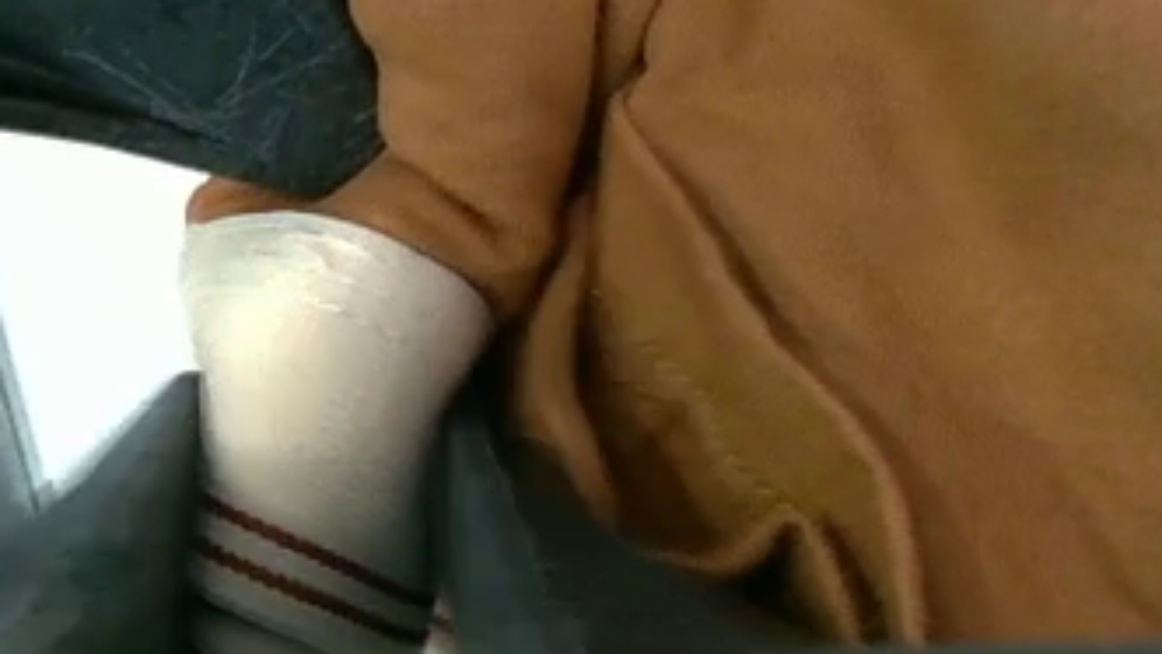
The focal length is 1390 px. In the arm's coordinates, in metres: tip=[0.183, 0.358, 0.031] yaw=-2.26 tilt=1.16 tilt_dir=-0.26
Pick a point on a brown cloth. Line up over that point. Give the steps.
Brown cloth: pixel (978, 274)
Going straight down, the gripper lands at: (412, 400)
Gap right in the picture ≈ 0.066 m
Gap up in the picture ≈ 0.009 m
Picture right, in the arm's axes = (cos(yaw), sin(yaw)) = (cos(-2.26), sin(-2.26)) = (-0.636, -0.772)
Picture up, in the arm's axes = (-sin(yaw), cos(yaw)) = (0.772, -0.636)
Move = gap right · picture right + gap up · picture up = 0.066 · (-0.636, -0.772) + 0.009 · (0.772, -0.636) = (-0.035, -0.057) m
Goal = tip + move = (0.183, 0.358) + (-0.035, -0.057) = (0.148, 0.301) m
Distance to move = √((-0.035)² + (-0.057)²) = 0.067 m
Already lined up (within 0.02 m)? 0.067 ≥ 0.02, so no
